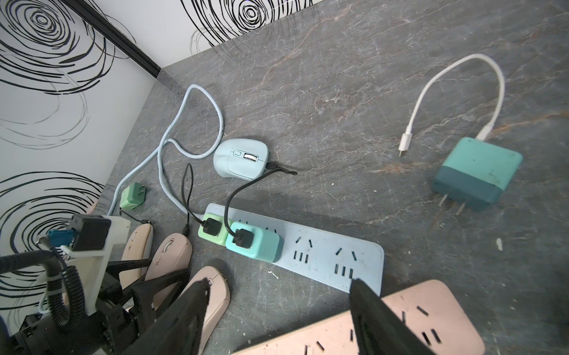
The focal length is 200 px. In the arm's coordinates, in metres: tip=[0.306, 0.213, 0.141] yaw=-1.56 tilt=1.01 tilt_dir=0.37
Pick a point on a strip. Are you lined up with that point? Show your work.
Strip: pixel (322, 255)
Going straight down, the gripper lands at: (336, 286)
Offset right in the image ≈ -0.010 m
Offset up in the image ≈ 0.024 m
Image right, in the arm's axes = (cos(yaw), sin(yaw)) = (cos(-1.56), sin(-1.56)) = (0.011, -1.000)
Image up, in the arm's axes = (-sin(yaw), cos(yaw)) = (1.000, 0.011)
Move = offset right × image right + offset up × image up = -0.010 × (0.011, -1.000) + 0.024 × (1.000, 0.011) = (0.024, 0.010) m
Goal = tip + move = (0.306, 0.213) + (0.024, 0.010) = (0.330, 0.223) m
Distance to move = √(0.024² + 0.010²) = 0.026 m
Lined up (within 0.02 m)? 0.026 ≥ 0.02, so no
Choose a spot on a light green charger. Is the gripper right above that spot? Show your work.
Light green charger: pixel (216, 238)
Going straight down, the gripper lands at: (336, 286)
Offset right in the image ≈ -0.103 m
Offset up in the image ≈ 0.038 m
Image right, in the arm's axes = (cos(yaw), sin(yaw)) = (cos(-1.56), sin(-1.56)) = (0.011, -1.000)
Image up, in the arm's axes = (-sin(yaw), cos(yaw)) = (1.000, 0.011)
Move = offset right × image right + offset up × image up = -0.103 × (0.011, -1.000) + 0.038 × (1.000, 0.011) = (0.037, 0.103) m
Goal = tip + move = (0.306, 0.213) + (0.037, 0.103) = (0.343, 0.316) m
Distance to move = √(0.037² + 0.103²) = 0.109 m
Lined up (within 0.02 m)? 0.109 ≥ 0.02, so no
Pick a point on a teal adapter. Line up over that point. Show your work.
Teal adapter: pixel (476, 172)
Going straight down, the gripper lands at: (336, 286)
Offset right in the image ≈ 0.121 m
Offset up in the image ≈ 0.079 m
Image right, in the arm's axes = (cos(yaw), sin(yaw)) = (cos(-1.56), sin(-1.56)) = (0.011, -1.000)
Image up, in the arm's axes = (-sin(yaw), cos(yaw)) = (1.000, 0.011)
Move = offset right × image right + offset up × image up = 0.121 × (0.011, -1.000) + 0.079 × (1.000, 0.011) = (0.080, -0.120) m
Goal = tip + move = (0.306, 0.213) + (0.080, -0.120) = (0.386, 0.093) m
Distance to move = √(0.080² + (-0.120)²) = 0.144 m
Already lined up (within 0.02 m)? 0.144 ≥ 0.02, so no
